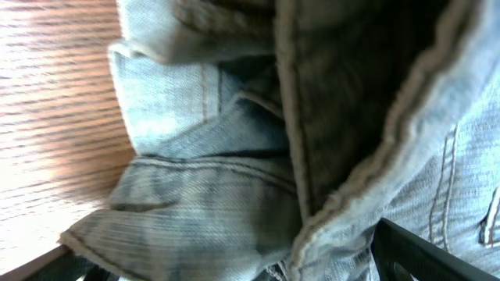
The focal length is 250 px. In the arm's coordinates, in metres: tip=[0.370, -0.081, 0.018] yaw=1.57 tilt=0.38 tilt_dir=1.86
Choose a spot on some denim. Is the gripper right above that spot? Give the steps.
Denim: at (311, 140)
Spot straight below the gripper: (247, 230)
Gap right in the image ≈ 0.021 m
Gap up in the image ≈ 0.035 m
Image right, in the arm's axes = (cos(yaw), sin(yaw)) = (cos(1.57), sin(1.57)) = (0.001, 1.000)
Image up, in the arm's axes = (-sin(yaw), cos(yaw)) = (-1.000, 0.001)
Move = gap right * image right + gap up * image up = 0.021 * (0.001, 1.000) + 0.035 * (-1.000, 0.001) = (-0.035, 0.021) m
New position = tip + move = (0.370, -0.081) + (-0.035, 0.021) = (0.335, -0.060) m
Length of the move = sqrt((-0.035)^2 + 0.021^2) = 0.041 m
Lined up (within 0.02 m)? 0.041 >= 0.02, so no
